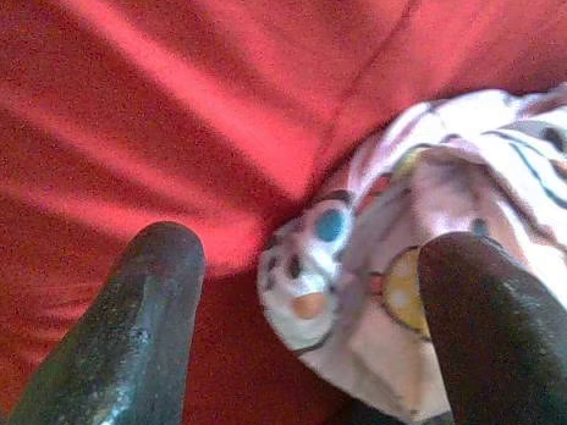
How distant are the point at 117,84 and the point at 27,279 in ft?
0.499

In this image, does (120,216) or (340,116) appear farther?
(340,116)

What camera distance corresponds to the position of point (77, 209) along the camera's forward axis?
0.831 feet

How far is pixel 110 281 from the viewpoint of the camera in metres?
0.075

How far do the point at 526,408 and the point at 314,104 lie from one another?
27.9 cm

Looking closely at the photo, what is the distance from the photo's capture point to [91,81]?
19.4 cm

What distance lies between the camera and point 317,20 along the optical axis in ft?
0.798

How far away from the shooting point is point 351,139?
432 mm

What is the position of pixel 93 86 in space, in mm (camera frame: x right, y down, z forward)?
(-77, -51, 197)

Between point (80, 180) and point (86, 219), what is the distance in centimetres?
3.1

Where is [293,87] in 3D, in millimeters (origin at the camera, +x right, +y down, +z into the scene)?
(5, -73, 287)

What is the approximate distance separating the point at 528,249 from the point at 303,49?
0.764 ft

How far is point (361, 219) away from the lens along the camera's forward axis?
0.420 metres

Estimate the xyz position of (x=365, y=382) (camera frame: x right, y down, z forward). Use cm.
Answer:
(7.1, 14.9, 42.4)

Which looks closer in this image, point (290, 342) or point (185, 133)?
point (185, 133)

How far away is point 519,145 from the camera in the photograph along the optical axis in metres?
0.407

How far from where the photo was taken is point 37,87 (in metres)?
0.187

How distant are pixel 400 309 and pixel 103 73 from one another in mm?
286

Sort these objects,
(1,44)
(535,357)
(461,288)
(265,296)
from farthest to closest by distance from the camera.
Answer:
(265,296), (1,44), (461,288), (535,357)

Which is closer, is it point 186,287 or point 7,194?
point 186,287

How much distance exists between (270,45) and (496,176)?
9.20 inches

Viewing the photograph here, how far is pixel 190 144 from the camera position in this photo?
25.9 centimetres

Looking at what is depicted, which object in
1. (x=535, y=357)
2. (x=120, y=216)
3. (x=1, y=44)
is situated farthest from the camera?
(x=120, y=216)
